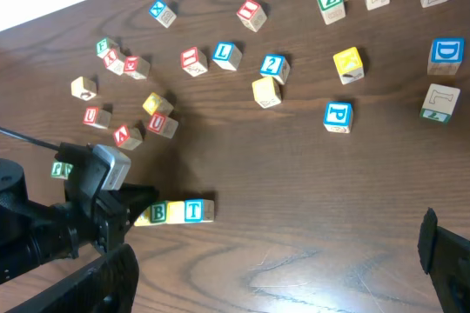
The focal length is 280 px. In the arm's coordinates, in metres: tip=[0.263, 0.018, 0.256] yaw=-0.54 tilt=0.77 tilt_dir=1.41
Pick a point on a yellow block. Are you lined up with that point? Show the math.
Yellow block: pixel (346, 59)
Going straight down, the gripper lands at: (348, 242)
Gap right in the image ≈ 0.017 m
Gap up in the image ≈ 0.221 m
Image right, in the arm's axes = (cos(yaw), sin(yaw)) = (cos(-0.54), sin(-0.54)) = (0.858, -0.514)
Image up, in the arm's axes = (-sin(yaw), cos(yaw)) = (0.514, 0.858)
Move = gap right · image right + gap up · image up = 0.017 · (0.858, -0.514) + 0.221 · (0.514, 0.858) = (0.128, 0.181) m
New position = tip + move = (0.263, 0.018) + (0.128, 0.181) = (0.391, 0.199) m
Length of the move = √(0.128² + 0.181²) = 0.222 m
Lined up (within 0.02 m)? 0.222 ≥ 0.02, so no
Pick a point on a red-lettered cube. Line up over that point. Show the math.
Red-lettered cube: pixel (193, 57)
Going straight down, the gripper lands at: (348, 242)
Gap right in the image ≈ -0.215 m
Gap up in the image ≈ 0.277 m
Image right, in the arm's axes = (cos(yaw), sin(yaw)) = (cos(-0.54), sin(-0.54)) = (0.858, -0.514)
Image up, in the arm's axes = (-sin(yaw), cos(yaw)) = (0.514, 0.858)
Move = gap right · image right + gap up · image up = -0.215 · (0.858, -0.514) + 0.277 · (0.514, 0.858) = (-0.042, 0.348) m
New position = tip + move = (0.263, 0.018) + (-0.042, 0.348) = (0.221, 0.366) m
Length of the move = √((-0.042)² + 0.348²) = 0.351 m
Lined up already (within 0.02 m)? 0.351 ≥ 0.02, so no
